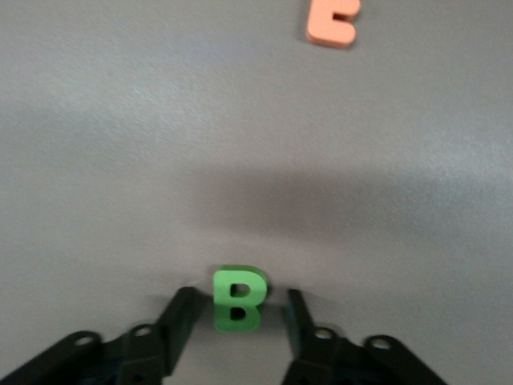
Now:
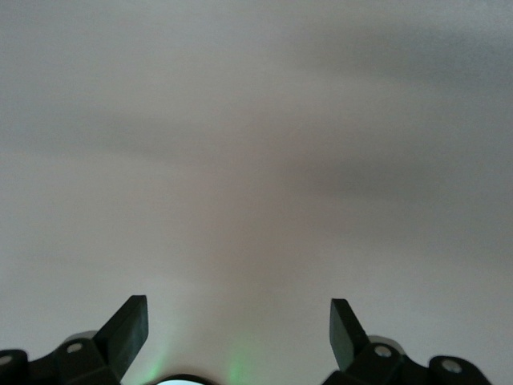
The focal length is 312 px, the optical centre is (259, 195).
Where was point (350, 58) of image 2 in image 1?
[424, 229]
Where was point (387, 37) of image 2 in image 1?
[487, 197]
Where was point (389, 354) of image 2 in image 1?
on the gripper
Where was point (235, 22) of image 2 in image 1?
[222, 159]
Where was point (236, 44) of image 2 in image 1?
[222, 194]
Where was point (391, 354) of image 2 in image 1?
on the gripper
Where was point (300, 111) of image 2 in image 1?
[332, 315]
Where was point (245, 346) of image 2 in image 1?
out of view
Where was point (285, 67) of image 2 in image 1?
[309, 238]
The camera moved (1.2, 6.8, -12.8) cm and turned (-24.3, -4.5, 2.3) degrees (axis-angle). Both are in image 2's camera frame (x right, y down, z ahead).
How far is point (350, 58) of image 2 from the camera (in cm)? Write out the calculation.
Same point in image 1: (424, 229)
Lens distortion: small
Without the rotation = (424, 229) rotated by (24.3, 4.5, -2.3) degrees = (465, 83)
Parallax in x = 465 - 350 = 115 px
Pixels from centre = 465 - 259 = 206 px
Depth = (focal length * move right - pixels from centre * move ahead) / parallax = (312 * 1.2 - 206 * (-12.8)) / 115 = (374.4 - (-2636.8)) / 115 = 3011.2 / 115 = 26.2 cm
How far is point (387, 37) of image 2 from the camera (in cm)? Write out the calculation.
Same point in image 1: (487, 197)
Lens distortion: small
Without the rotation = (487, 197) rotated by (24.3, 4.5, -2.3) degrees = (551, 40)
Parallax in x = 551 - 387 = 164 px
Pixels from centre = 551 - 259 = 292 px
Depth = (focal length * move right - pixels from centre * move ahead) / parallax = (312 * 1.2 - 292 * (-12.8)) / 164 = (374.4 - (-3737.6)) / 164 = 4112 / 164 = 25.1 cm
